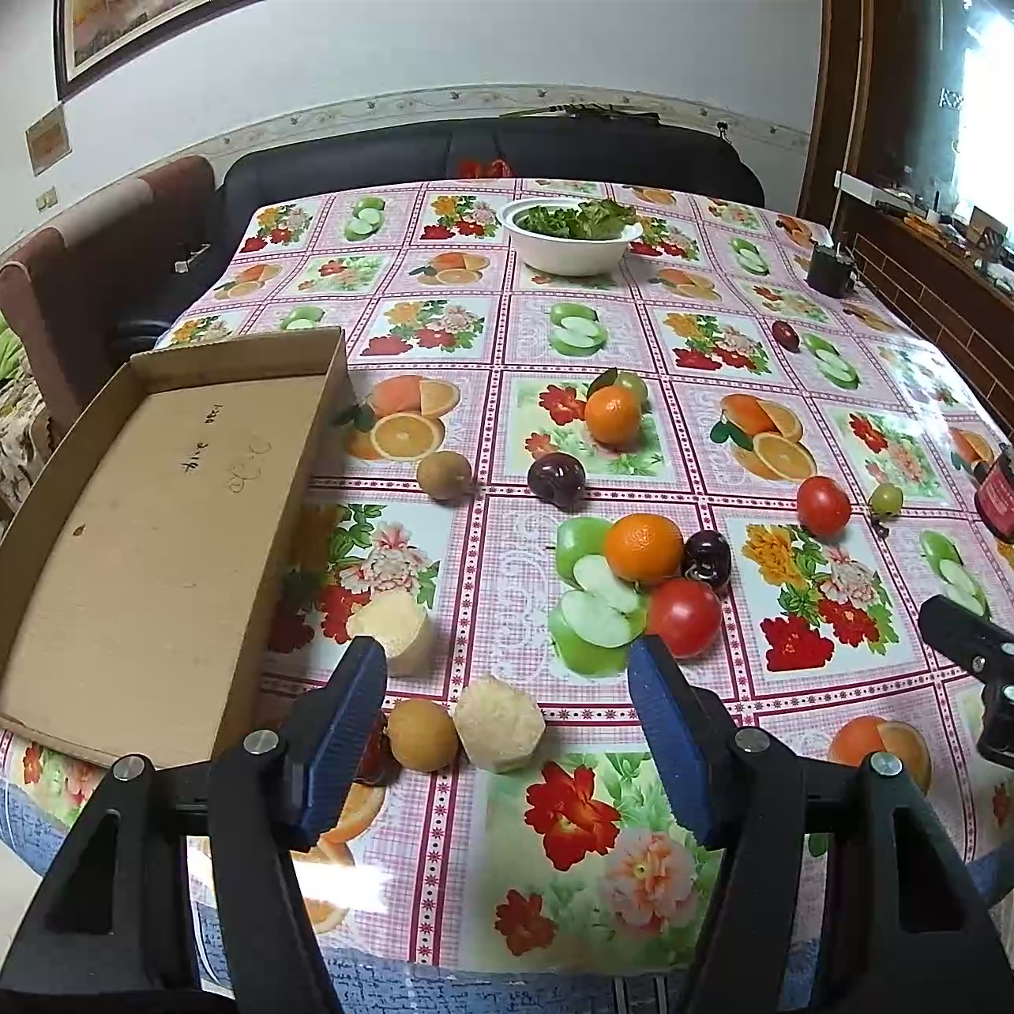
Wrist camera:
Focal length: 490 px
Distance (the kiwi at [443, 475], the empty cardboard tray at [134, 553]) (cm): 18.8
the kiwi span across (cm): 2.7
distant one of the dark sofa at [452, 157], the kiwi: dark sofa
